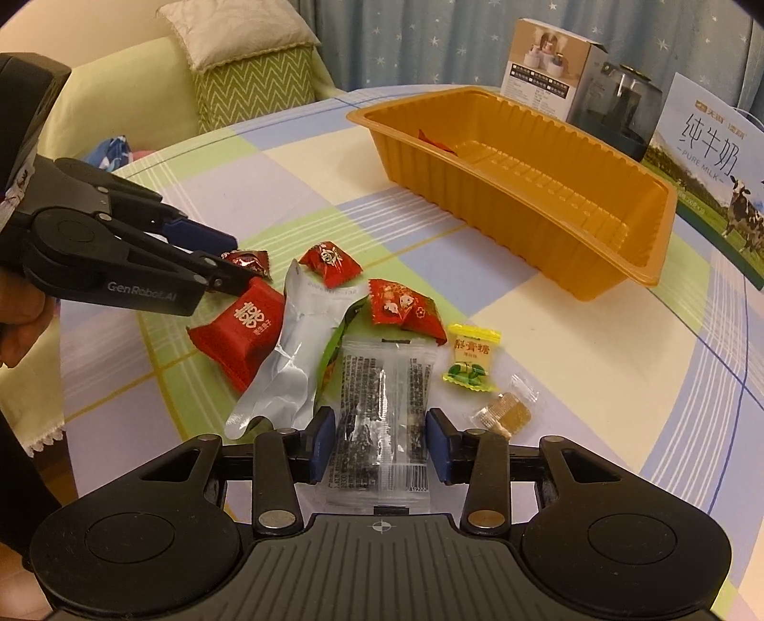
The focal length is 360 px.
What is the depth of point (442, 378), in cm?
19.3
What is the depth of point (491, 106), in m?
0.353
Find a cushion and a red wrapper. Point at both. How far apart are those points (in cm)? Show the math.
Cushion: at (245, 89), depth ~ 85.8 cm
Red wrapper: at (335, 266), depth ~ 22.3 cm
Difference in the image plane ~ 80.2 cm
Depth difference = 85.8 - 22.3 = 63.5 cm
Distance = sqrt(difference in the image plane**2 + depth difference**2) = sqrt(80.2**2 + 63.5**2) = 102.3 cm
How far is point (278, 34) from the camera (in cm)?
79.8
